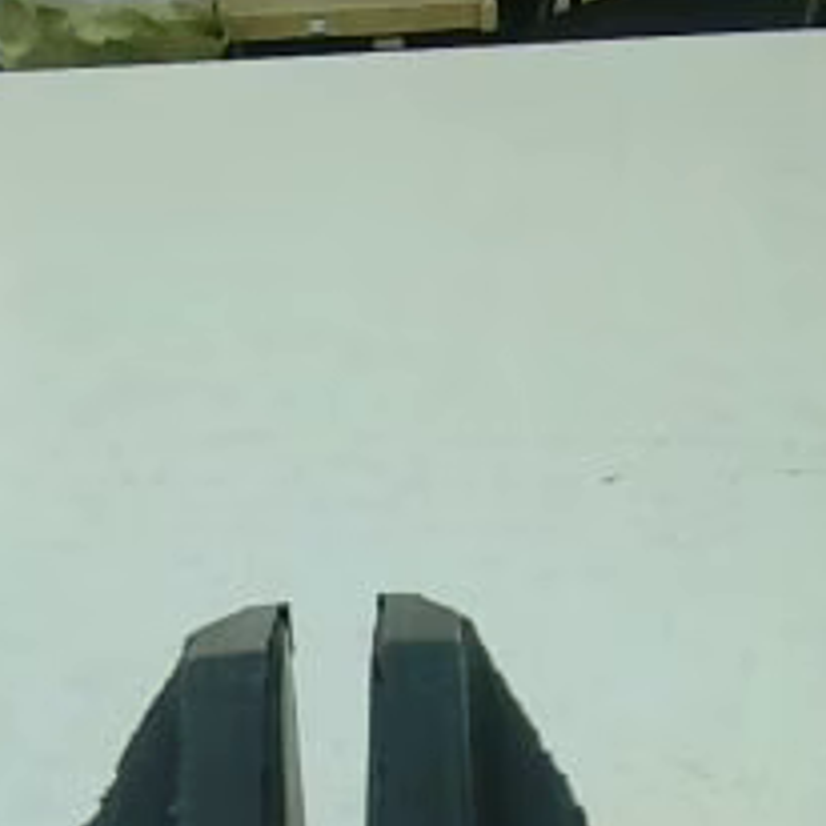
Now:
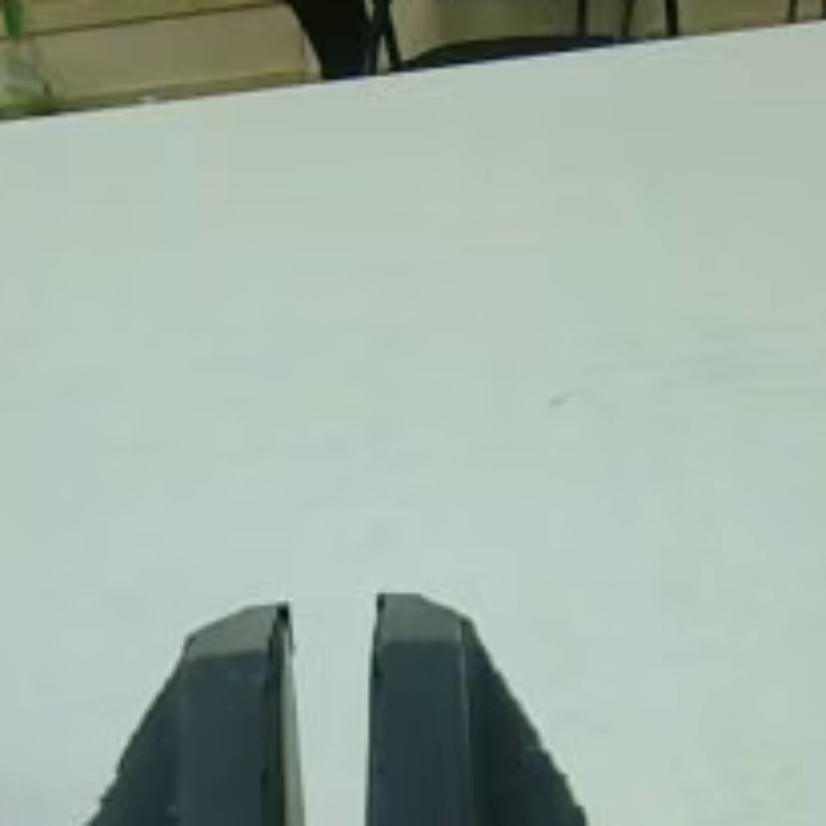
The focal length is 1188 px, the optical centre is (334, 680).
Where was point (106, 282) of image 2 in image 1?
[165, 261]
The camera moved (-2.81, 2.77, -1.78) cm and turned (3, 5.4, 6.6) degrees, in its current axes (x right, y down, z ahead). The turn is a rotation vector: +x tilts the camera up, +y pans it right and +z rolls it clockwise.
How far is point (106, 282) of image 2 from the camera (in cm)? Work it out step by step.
Same point in image 1: (165, 261)
Lens distortion: small
Without the rotation = (165, 261) rotated by (-3, -5.4, -6.6) degrees = (9, 351)
Parallax in x = 9 - 106 = -97 px
Pixels from centre = 9 - 334 = -325 px
Depth = (focal length * move right - pixels from centre * move ahead) / parallax = (1188 * (-2.81) - (-325) * (-1.78)) / (-97) = (-3338.28 - 578.5) / (-97) = -3916.78 / (-97) = 40.4 cm
